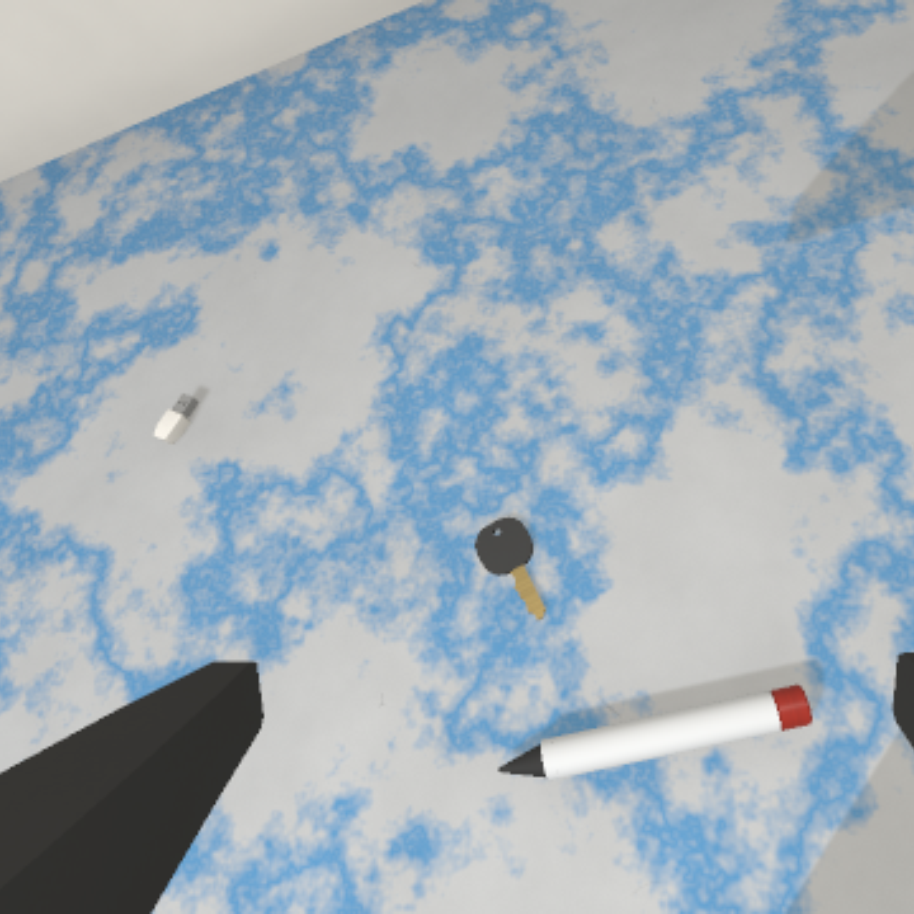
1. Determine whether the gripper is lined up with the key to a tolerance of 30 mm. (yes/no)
No.
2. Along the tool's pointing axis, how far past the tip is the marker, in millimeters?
156 mm.
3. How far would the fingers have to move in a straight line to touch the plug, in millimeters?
368 mm.
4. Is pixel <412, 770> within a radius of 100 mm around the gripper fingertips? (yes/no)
No.
